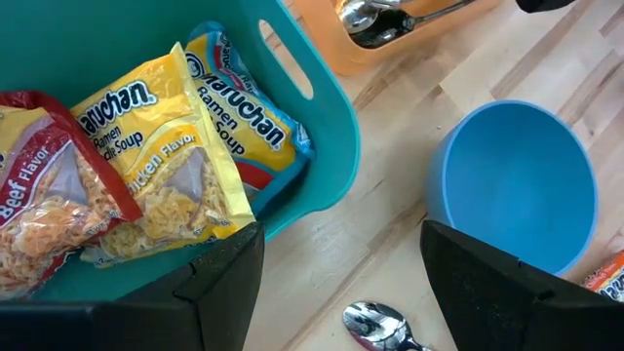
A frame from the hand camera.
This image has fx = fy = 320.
**Which way would a fan aimed from the red ramen packet @ 605,282 at the yellow ramen packet @ 143,118 push the air, right or left as seen by the camera?**
left

**In a horizontally flipped copy of this photo, is the yellow ramen packet @ 143,118 to the right or left of the red ramen packet @ 605,282?**
right

**In the camera image, which side of the metal spoon @ 377,327, left or right, is the one farther from the gripper?**
right

**Were both items moved onto the same ray from the camera without changing their distances, which would be the occluded one, the yellow ramen packet @ 143,118 or the red ramen packet @ 605,282?**
the red ramen packet

